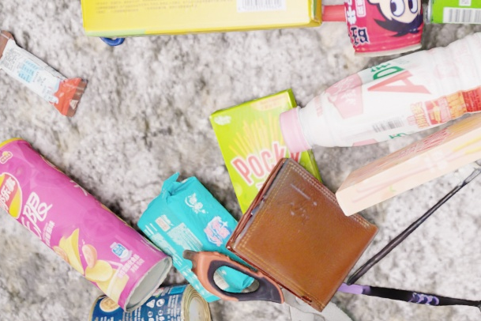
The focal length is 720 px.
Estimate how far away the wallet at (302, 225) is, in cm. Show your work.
Edge pixels: (254, 200), (353, 268)
True span ~ 11.0 cm
Span in pixels = sqrt((353 - 254)**2 + (268 - 200)**2) = 120 px
Depth = focal length * true span / span in pixels = 720 * 11.0 / 120 = 66.0 cm
